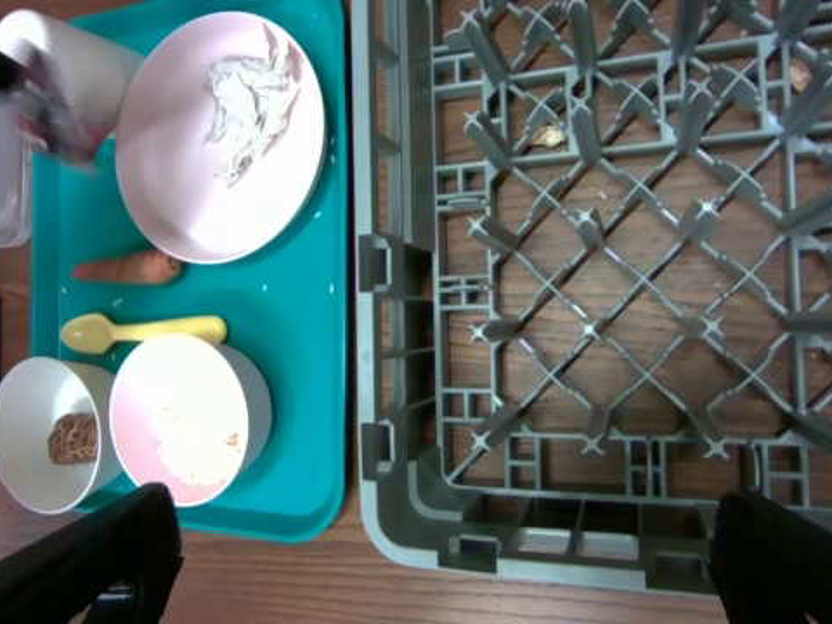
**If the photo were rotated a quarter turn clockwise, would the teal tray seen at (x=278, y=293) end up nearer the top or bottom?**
Top.

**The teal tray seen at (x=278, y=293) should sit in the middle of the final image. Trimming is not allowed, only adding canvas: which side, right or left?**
Left.

